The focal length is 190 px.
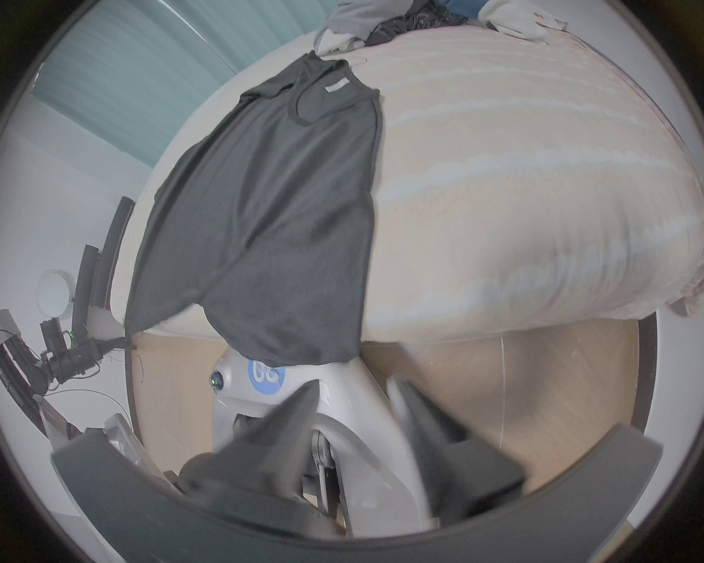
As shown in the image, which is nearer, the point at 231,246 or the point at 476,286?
the point at 476,286

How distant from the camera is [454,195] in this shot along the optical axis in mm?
98

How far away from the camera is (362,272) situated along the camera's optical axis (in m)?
0.113

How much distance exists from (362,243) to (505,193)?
0.304ft

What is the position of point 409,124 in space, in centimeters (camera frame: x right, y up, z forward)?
(4.8, 12.7, 12.4)

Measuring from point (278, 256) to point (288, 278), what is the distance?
0.057 feet

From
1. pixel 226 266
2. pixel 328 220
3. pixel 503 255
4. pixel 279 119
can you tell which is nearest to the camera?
pixel 503 255

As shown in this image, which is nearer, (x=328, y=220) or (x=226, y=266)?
(x=328, y=220)

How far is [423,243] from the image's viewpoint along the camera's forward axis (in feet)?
0.336

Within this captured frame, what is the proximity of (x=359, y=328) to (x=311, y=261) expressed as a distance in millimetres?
52

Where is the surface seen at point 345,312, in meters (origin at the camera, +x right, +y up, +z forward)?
(-0.003, -0.020, 0.118)

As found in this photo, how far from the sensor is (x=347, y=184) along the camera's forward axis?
0.120m

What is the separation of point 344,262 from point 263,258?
0.201ft

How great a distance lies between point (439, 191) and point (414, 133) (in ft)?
0.202

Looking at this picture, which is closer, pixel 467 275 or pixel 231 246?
pixel 467 275

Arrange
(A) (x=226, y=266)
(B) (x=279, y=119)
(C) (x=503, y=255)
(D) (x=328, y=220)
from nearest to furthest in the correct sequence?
(C) (x=503, y=255) → (D) (x=328, y=220) → (A) (x=226, y=266) → (B) (x=279, y=119)

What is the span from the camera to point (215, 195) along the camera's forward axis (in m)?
0.196

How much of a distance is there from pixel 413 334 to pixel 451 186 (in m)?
0.095

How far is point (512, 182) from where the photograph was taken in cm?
8.6

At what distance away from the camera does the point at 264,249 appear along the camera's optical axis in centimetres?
13.0

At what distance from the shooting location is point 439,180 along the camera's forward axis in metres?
0.103

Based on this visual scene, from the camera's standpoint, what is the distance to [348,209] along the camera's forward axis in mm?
115

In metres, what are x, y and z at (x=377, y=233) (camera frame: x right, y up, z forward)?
(0.016, 0.028, 0.112)
